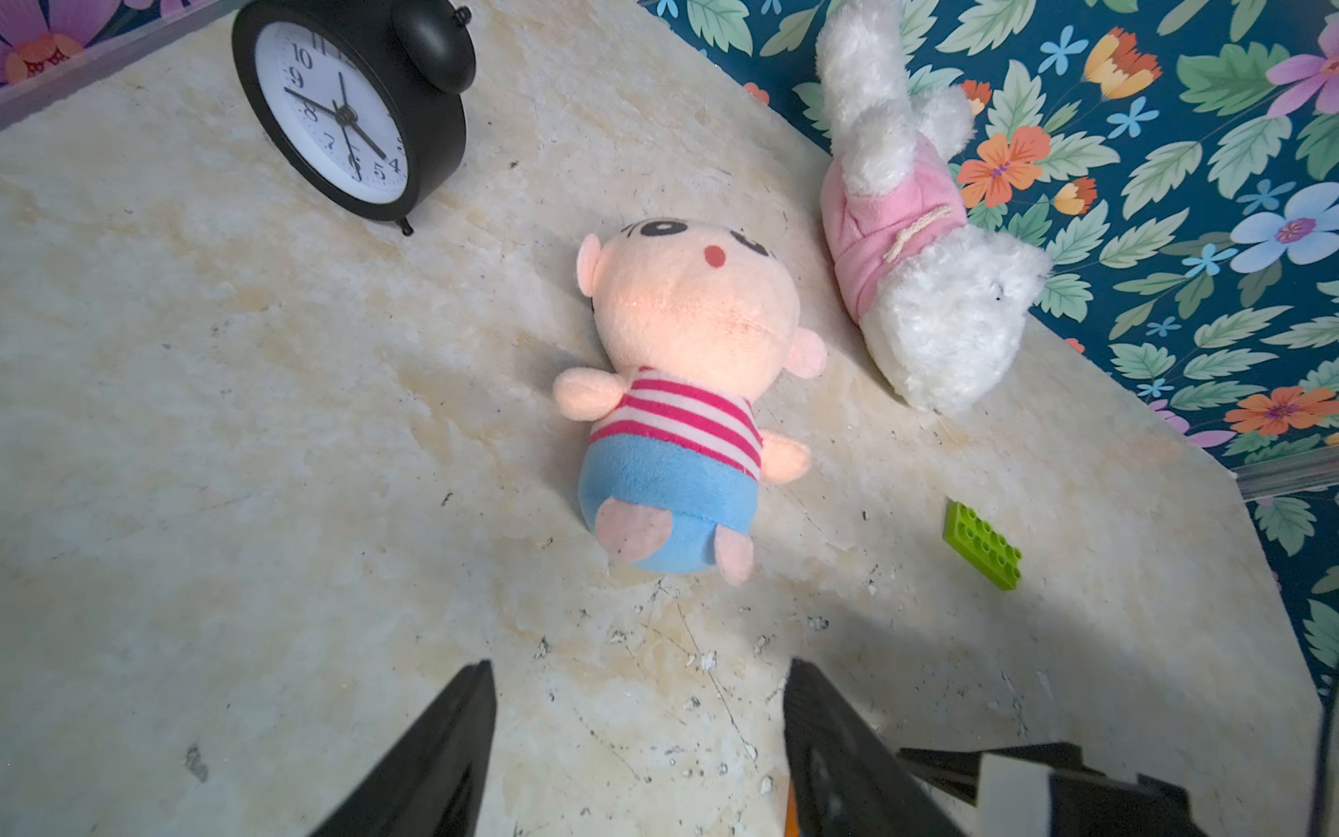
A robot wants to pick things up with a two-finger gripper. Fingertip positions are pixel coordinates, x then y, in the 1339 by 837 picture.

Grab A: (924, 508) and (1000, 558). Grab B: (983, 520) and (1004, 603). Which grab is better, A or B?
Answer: B

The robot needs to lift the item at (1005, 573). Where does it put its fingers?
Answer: [[964, 588], [997, 521]]

